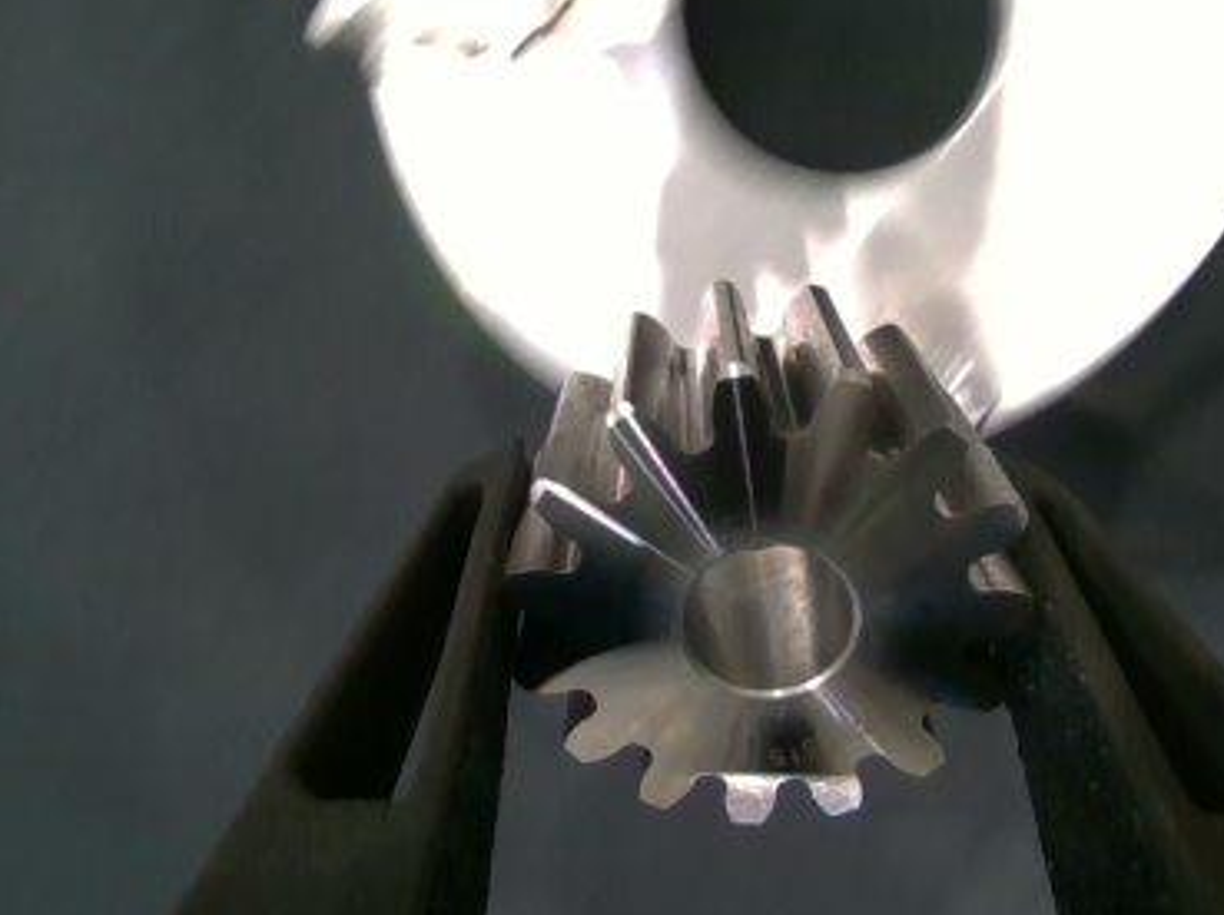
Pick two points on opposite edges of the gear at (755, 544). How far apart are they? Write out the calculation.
Real size ≈ 5.1 cm
Edge pixels: (641, 316), (862, 758)
Apparent size = √((862 − 641)² + (758 − 316)²) = 494 px
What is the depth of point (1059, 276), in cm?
17.2
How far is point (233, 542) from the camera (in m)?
0.201
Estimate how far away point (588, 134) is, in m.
0.167
